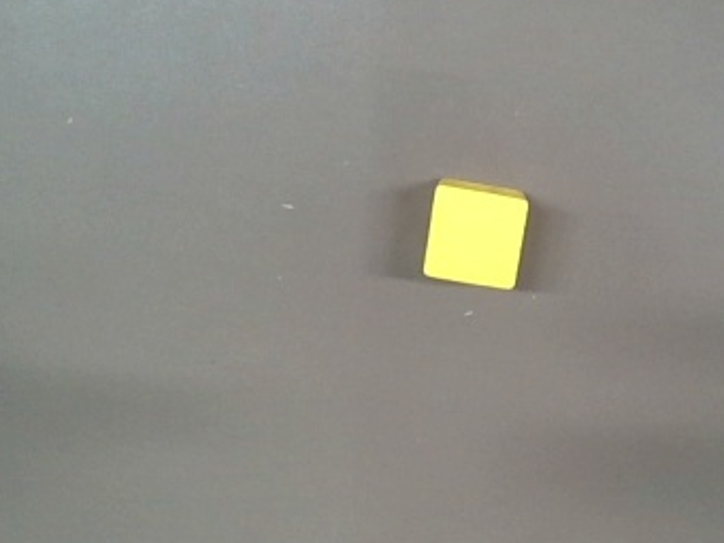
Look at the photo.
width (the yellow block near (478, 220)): 0.05 metres.
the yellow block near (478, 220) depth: 0.43 metres.
